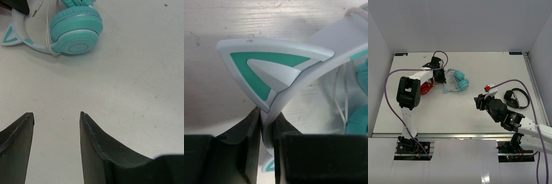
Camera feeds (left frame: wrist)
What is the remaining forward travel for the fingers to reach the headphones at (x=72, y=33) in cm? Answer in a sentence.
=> Along the tool axis, the headphones at (x=72, y=33) sits beyond the tool tip by 19.7 cm.
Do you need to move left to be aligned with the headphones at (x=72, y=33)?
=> No
